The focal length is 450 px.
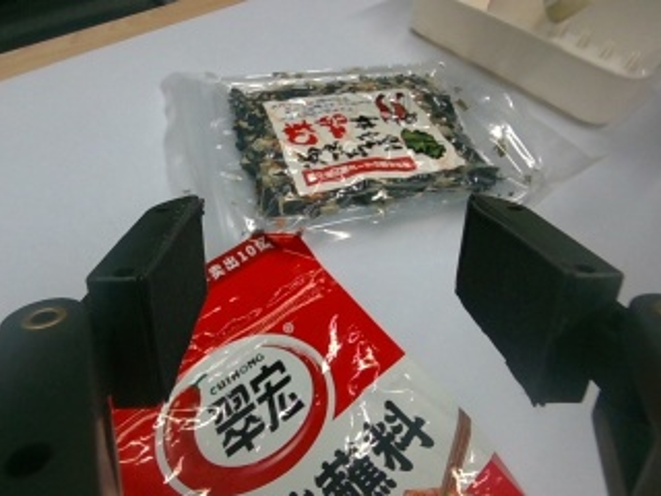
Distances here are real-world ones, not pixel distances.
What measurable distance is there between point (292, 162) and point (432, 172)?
9.4 centimetres

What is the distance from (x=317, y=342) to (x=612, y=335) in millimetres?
165

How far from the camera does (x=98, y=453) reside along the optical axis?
4.8cm

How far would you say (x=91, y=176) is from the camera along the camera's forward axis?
0.285 m

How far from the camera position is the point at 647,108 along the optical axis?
41.9 centimetres

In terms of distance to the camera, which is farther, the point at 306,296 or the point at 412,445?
the point at 306,296

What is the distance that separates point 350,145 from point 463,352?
15.5 centimetres

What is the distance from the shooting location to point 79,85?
343 mm

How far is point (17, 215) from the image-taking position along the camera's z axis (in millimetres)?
259

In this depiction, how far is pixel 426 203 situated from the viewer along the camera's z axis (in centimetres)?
28.7

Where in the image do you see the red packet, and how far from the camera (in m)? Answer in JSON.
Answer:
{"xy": [302, 404], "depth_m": 0.208}

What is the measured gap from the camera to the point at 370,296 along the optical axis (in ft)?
0.840

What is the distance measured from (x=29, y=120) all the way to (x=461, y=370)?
33.4 centimetres

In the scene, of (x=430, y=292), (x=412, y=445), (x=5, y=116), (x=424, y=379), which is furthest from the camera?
(x=5, y=116)

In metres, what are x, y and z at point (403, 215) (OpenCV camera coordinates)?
(0.046, -0.020, 0.289)

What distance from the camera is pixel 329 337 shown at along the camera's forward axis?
0.230m

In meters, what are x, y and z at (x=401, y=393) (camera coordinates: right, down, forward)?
(0.034, 0.070, 0.217)

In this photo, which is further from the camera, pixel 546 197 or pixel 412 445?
pixel 546 197
